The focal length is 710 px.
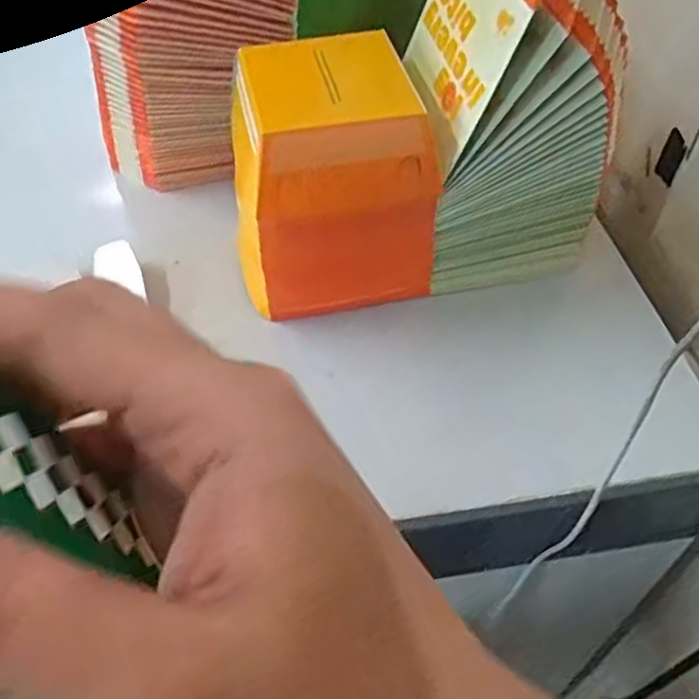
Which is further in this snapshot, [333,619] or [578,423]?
[578,423]

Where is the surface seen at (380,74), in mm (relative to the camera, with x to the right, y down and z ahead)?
(17, -154, 400)

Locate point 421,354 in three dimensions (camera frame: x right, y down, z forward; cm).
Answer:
(4.8, 0.3, 47.4)

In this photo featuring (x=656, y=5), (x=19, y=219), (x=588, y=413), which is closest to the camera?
(x=588, y=413)

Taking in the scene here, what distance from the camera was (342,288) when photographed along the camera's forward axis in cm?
45.2

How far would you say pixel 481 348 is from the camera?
1.542 feet

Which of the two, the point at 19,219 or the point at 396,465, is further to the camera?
the point at 19,219

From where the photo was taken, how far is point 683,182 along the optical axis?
20.02 inches

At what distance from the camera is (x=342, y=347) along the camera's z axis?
474 millimetres

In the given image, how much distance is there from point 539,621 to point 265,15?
45.1 cm

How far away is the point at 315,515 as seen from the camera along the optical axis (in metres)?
0.12

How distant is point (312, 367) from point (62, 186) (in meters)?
0.48

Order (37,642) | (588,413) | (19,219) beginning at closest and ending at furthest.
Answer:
(37,642) → (588,413) → (19,219)

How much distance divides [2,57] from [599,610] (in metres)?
0.75

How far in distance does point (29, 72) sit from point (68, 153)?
9.0 centimetres

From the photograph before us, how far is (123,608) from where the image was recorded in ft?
0.37

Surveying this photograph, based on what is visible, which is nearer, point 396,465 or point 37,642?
point 37,642

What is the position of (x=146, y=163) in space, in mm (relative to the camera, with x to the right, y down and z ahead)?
(-152, -139, 533)

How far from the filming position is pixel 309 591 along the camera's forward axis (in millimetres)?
117

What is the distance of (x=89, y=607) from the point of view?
111 millimetres

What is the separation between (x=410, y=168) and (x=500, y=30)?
0.08 metres

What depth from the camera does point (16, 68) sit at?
2.401ft

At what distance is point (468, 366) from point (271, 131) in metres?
0.20
